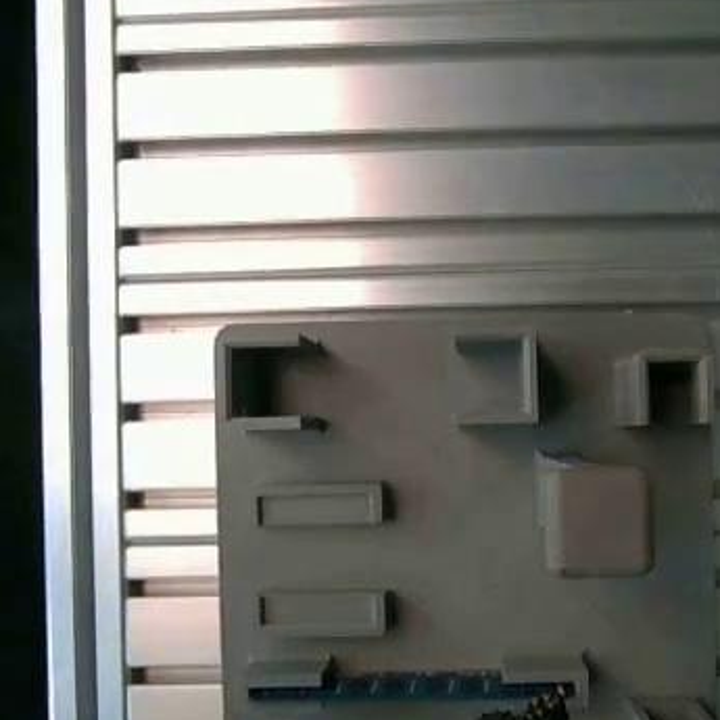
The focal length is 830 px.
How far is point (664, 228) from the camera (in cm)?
36.9
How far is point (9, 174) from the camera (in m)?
1.17
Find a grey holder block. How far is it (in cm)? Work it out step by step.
Location: (662, 387)
Edges: (614, 388), (712, 388)
Apparent span = 712 - 614 = 98 px
Actual span ≈ 4.1 cm
Distance = focal length * actual span / apparent span = 830 * 4.1 / 98 = 34.7 cm
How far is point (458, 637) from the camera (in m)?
0.36
